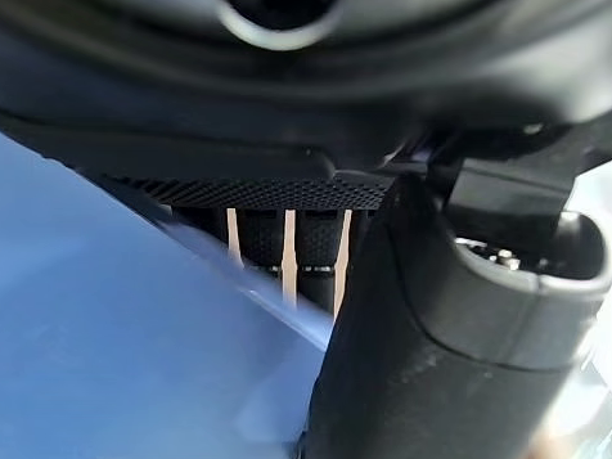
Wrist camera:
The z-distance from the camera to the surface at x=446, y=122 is 5.4cm.
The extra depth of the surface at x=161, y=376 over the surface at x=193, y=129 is 3.7cm.
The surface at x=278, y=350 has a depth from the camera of 9.9cm.
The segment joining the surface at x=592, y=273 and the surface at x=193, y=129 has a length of 6.1cm.
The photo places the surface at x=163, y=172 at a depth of 6.8cm.
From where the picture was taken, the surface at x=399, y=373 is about 6.0cm away.
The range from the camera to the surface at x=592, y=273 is 5.6cm.
